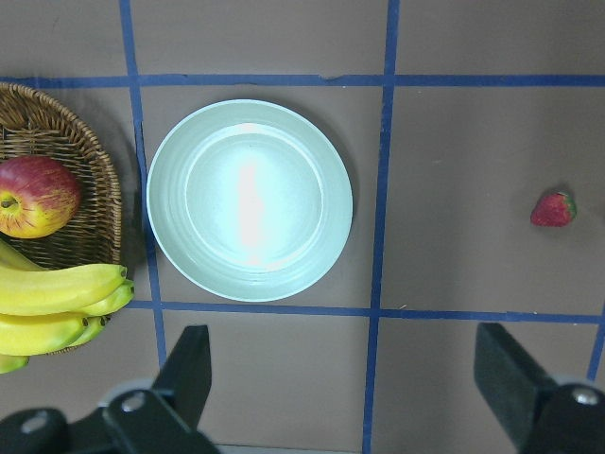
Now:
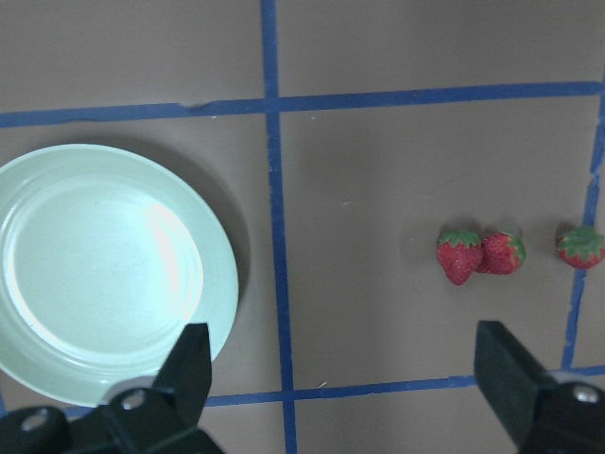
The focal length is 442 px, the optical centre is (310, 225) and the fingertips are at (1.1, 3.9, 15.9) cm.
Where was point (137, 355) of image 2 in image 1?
[273, 264]
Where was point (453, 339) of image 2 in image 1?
[511, 279]
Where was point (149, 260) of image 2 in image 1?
[286, 192]
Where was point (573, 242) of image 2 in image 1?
out of view
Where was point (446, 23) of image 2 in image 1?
[534, 24]
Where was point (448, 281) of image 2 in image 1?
[512, 228]
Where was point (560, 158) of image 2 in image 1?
out of view
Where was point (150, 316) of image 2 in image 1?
[283, 235]
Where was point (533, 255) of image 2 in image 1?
[583, 213]
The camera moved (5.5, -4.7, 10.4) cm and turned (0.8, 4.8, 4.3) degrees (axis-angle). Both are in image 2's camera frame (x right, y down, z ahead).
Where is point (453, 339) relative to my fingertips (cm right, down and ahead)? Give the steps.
Same point in image 1: (511, 279)
Lens distortion: small
Without the rotation = (511, 279) rotated by (-0.8, -4.8, -4.3) degrees = (472, 270)
Disparity in y = 270 − 339 = -69 px
Pixels from centre = 270 − 225 = 45 px
Depth = (focal length × move down − pixels from centre × move ahead) ÷ disparity = (442 × (-4.7) − 45 × 10.4) ÷ (-69) = (-2077.4 − 468) ÷ (-69) = -2545.4 ÷ (-69) = 36.9 cm
Right of the camera = (x − centre x) × depth ÷ focal length = (453 − 310) × 36.9 ÷ 442 = 11.9 cm
Down from the camera = (y − centre y) × depth ÷ focal length = (339 − 225) × 36.9 ÷ 442 = 9.5 cm
From the fingertips = (right, down, depth) − fingertips = (11.9, 9.5, 36.9) − (1.1, 3.9, 15.9) = (10.8, 5.6, 21.0) cm
Between the fingers? no
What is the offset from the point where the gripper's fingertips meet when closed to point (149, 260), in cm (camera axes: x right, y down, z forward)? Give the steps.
Same point in image 1: (286, 192)
Lens distortion: small
Without the rotation = (286, 192) rotated by (-0.8, -4.8, -4.3) degrees = (246, 201)
Disparity in x = 246 − 149 = 97 px
Pixels from centre = 246 − 310 = -64 px
Depth = (focal length × move right − pixels from centre × move ahead) ÷ disparity = (442 × 5.5 − (-64) × 10.4) ÷ 97 = (2431 − (-665.6)) ÷ 97 = 3096.6 ÷ 97 = 31.9 cm
Right of the camera = (x − centre x) × depth ÷ focal length = (149 − 310) × 31.9 ÷ 442 = -11.6 cm
Down from the camera = (y − centre y) × depth ÷ focal length = (260 − 225) × 31.9 ÷ 442 = 2.5 cm
From the fingertips = (right, down, depth) − fingertips = (-11.6, 2.5, 31.9) − (1.1, 3.9, 15.9) = (-12.7, -1.4, 16.0) cm
Between the fingers? no
